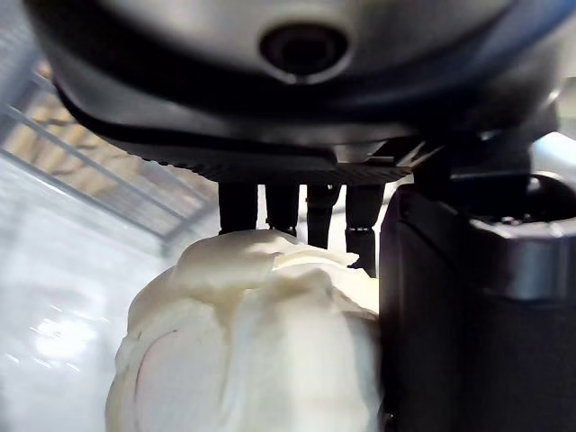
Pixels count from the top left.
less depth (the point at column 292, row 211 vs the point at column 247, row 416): point at column 247, row 416
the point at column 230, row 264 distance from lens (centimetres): 8
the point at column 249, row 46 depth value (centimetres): 4
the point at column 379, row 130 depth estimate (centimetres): 5
